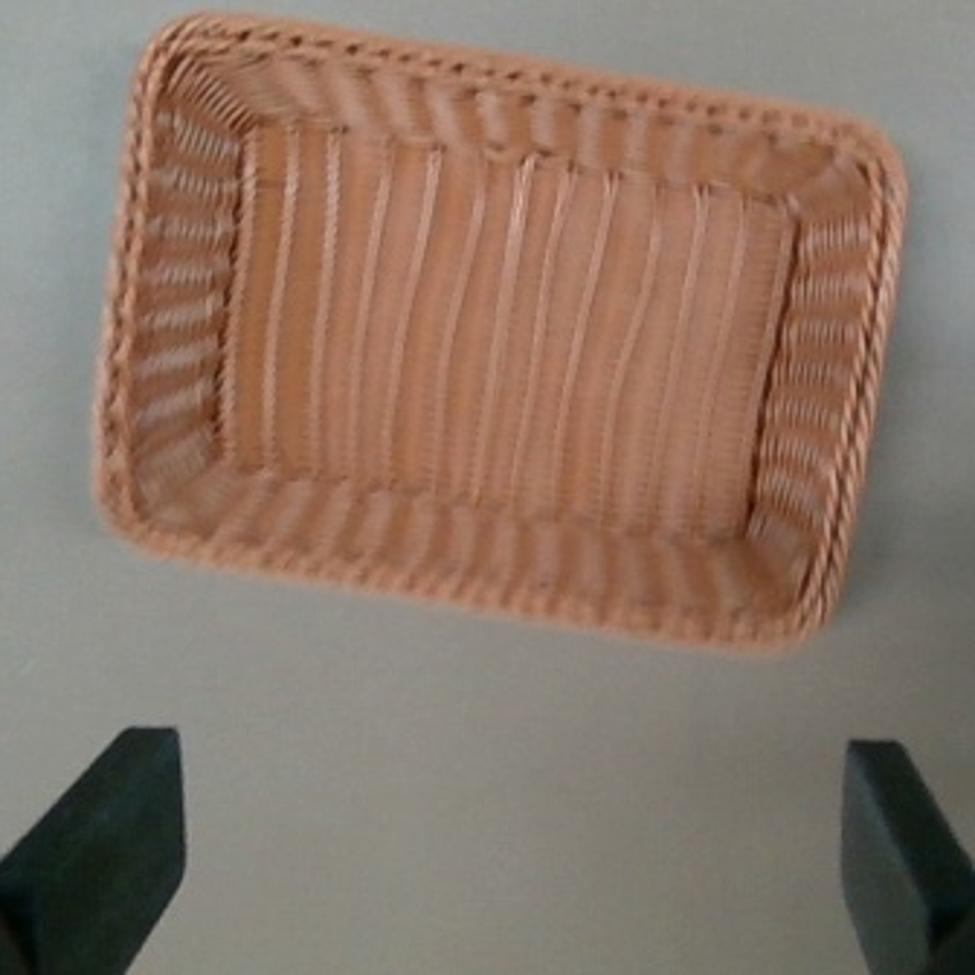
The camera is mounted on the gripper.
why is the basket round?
it's not, it's rectangular with rounded corners
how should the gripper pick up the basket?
pinch one side of the rim from above and lift slowly so it doesn't tip.
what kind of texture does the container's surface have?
woven, wicker-like
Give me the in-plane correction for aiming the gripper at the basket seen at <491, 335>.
0.037 m to the left / 0.047 m up
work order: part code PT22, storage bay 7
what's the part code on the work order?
PT22
